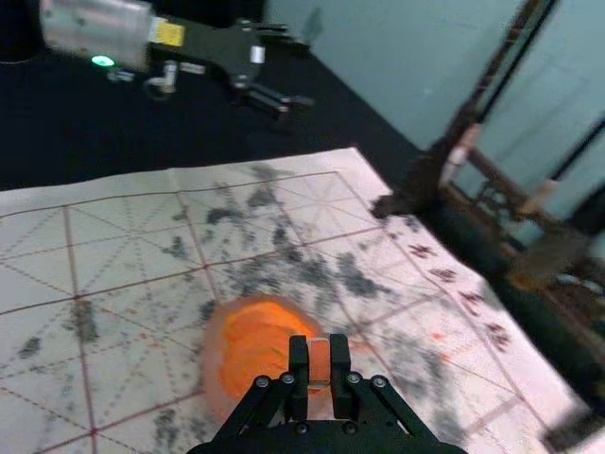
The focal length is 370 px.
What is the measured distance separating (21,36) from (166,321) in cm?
25.4

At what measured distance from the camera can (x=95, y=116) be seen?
0.433 m

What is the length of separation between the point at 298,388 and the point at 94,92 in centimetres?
47.6

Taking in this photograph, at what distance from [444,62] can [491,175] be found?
23.4cm

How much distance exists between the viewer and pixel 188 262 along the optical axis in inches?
12.59

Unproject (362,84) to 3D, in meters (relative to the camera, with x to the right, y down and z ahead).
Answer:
(0.106, -0.243, 0.632)

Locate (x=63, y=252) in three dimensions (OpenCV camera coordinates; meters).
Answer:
(-0.192, 0.020, 0.300)

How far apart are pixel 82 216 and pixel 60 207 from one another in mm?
21

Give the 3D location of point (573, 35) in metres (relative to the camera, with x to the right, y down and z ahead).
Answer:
(0.269, -0.189, 0.363)

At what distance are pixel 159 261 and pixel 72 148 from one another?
178 mm

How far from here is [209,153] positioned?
0.435m

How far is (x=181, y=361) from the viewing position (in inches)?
10.22

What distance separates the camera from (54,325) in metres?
0.258

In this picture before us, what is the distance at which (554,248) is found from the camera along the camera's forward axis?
0.268m

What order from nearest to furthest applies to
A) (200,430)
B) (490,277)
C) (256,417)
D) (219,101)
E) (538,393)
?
(256,417), (200,430), (538,393), (490,277), (219,101)

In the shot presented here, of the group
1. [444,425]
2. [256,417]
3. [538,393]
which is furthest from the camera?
[538,393]

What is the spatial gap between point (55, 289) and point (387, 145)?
0.436 m

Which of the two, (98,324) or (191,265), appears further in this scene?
(191,265)

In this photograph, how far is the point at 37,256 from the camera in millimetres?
292

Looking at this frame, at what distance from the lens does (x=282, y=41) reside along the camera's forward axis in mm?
363

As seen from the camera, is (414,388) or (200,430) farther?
(414,388)

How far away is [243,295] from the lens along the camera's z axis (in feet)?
1.011

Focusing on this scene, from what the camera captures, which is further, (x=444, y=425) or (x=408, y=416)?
(x=444, y=425)
